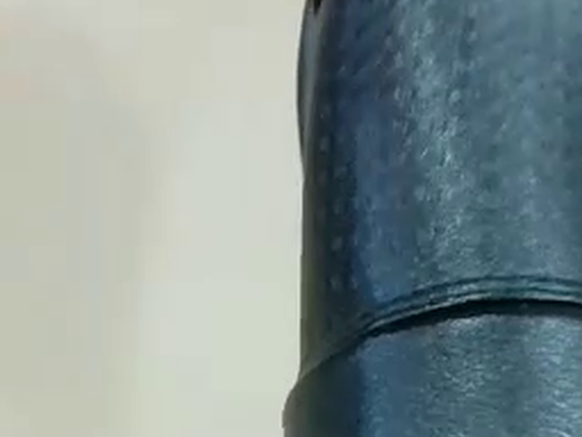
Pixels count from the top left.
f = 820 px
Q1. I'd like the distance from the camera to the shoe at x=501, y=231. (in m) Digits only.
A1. 0.108

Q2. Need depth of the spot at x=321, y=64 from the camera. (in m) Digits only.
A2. 0.132

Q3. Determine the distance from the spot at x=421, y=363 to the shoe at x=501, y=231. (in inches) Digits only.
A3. 0.8

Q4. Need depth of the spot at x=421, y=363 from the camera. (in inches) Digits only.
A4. 4.1

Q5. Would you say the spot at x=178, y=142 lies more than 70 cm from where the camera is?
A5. No

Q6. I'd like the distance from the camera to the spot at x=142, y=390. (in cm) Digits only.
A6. 41.8

